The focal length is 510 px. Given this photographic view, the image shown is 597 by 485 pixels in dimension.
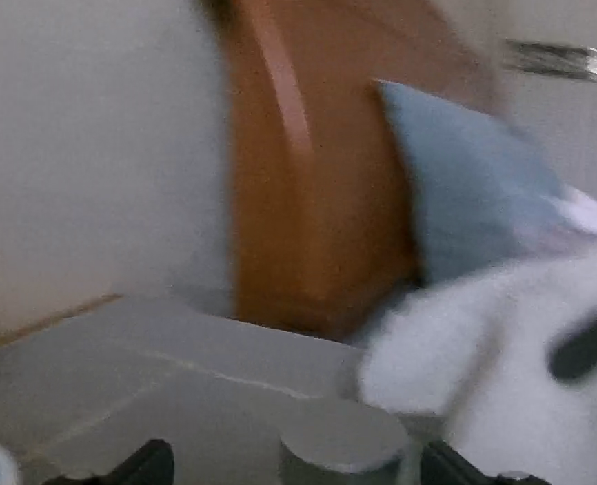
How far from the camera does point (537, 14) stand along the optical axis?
241.4 cm

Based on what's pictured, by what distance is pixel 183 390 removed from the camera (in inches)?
13.86

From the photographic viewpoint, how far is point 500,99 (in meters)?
2.62

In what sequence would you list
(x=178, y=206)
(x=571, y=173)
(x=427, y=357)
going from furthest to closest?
1. (x=571, y=173)
2. (x=178, y=206)
3. (x=427, y=357)

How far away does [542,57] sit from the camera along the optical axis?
2458mm

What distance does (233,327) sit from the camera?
464 mm

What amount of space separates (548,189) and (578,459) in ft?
4.37

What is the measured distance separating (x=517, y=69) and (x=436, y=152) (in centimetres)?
220.2

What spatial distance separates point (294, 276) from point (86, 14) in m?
0.37

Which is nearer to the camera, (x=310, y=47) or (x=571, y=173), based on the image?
(x=310, y=47)

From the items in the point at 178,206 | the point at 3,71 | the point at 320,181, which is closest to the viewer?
the point at 3,71

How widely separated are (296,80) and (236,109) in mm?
81

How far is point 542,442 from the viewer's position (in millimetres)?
170

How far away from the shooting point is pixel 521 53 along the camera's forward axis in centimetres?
251.0

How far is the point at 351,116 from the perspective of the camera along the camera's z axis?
0.65 meters

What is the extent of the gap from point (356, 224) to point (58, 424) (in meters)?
0.43

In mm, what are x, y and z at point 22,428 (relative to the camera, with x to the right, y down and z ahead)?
(-182, 115, 285)

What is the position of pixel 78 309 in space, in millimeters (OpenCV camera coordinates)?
(-229, 64, 499)

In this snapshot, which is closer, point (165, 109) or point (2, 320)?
point (2, 320)

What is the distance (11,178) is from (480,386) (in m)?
0.43

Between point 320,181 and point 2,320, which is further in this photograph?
point 320,181

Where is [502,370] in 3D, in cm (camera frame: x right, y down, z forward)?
(8.1, 4.9, 18.8)

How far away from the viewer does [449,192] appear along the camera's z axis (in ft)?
2.51
